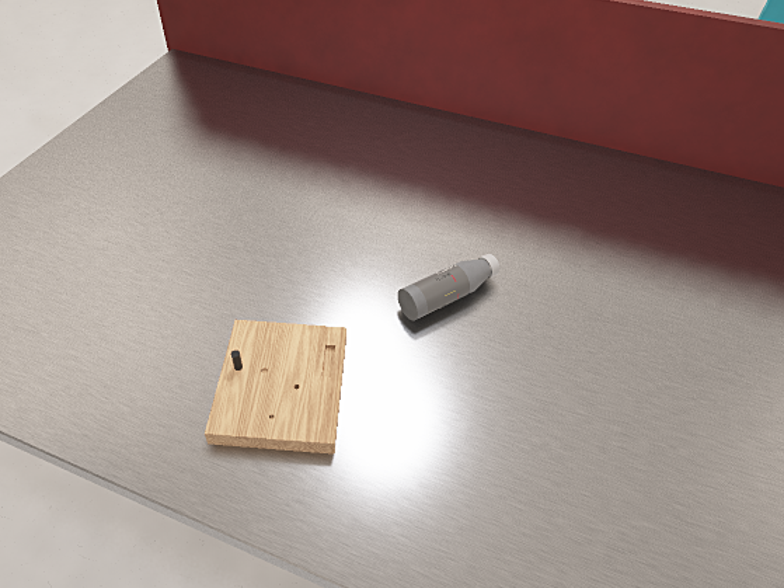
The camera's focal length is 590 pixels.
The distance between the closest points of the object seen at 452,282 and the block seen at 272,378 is 83 mm.
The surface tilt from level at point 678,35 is 90 deg.
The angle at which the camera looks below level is 47 deg.
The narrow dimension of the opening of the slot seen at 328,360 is 11 mm.
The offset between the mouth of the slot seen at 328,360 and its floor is 6 mm.
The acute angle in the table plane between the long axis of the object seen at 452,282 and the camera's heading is 51 deg.
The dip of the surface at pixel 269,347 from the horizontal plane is 0 deg.
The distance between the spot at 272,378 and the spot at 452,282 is 250 mm.
